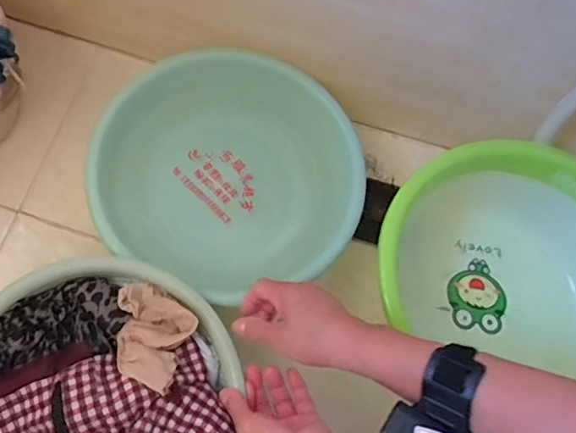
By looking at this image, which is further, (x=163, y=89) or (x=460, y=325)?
(x=460, y=325)

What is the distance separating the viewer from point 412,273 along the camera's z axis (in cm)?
73.7

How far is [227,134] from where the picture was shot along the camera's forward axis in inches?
27.52

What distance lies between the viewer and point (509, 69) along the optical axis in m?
0.626

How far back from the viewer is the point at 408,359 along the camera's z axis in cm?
42.1

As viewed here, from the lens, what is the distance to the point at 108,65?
0.733 meters

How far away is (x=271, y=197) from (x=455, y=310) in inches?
11.53

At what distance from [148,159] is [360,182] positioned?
28.5cm

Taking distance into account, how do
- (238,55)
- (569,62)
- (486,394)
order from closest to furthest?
(486,394) → (569,62) → (238,55)

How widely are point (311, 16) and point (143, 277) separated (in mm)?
376

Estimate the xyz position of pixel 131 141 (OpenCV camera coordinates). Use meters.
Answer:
(-0.215, -0.101, 0.631)

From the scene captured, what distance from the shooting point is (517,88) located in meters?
0.648

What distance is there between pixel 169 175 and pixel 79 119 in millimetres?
176

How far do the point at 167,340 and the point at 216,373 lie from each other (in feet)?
0.214

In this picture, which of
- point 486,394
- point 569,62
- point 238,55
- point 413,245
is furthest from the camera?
point 413,245

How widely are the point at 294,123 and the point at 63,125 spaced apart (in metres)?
0.347

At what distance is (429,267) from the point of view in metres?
0.740

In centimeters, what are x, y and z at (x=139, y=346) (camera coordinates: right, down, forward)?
(-15.5, 13.4, 48.7)

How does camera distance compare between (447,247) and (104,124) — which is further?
(447,247)

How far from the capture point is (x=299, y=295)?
0.464 meters

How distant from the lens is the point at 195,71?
2.160ft

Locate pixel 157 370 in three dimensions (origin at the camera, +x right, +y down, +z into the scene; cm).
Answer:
(-13.1, 15.3, 47.3)

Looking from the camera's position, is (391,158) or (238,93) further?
(391,158)
